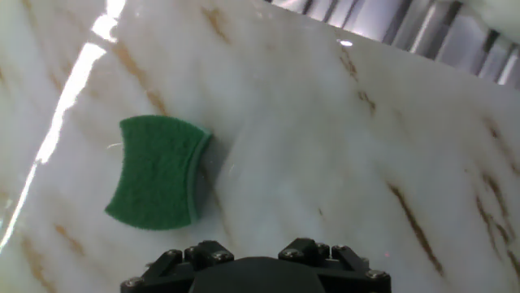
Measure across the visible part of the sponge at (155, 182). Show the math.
True span ≈ 10.1 cm
Endpoints: (149, 229), (166, 116)
Span in the image = sqrt((166 - 149)^2 + (229 - 116)^2) = 114 px
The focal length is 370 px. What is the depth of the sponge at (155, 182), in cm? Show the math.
Depth = focal length * true span / span in the image = 370 * 10.1 / 114 = 32.8 cm
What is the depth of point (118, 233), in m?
0.36
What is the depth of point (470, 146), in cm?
32.0
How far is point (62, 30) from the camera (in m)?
0.38
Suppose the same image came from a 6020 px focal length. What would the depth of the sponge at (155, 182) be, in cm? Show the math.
Depth = focal length * true span / span in the image = 6020 * 10.1 / 114 = 533.4 cm
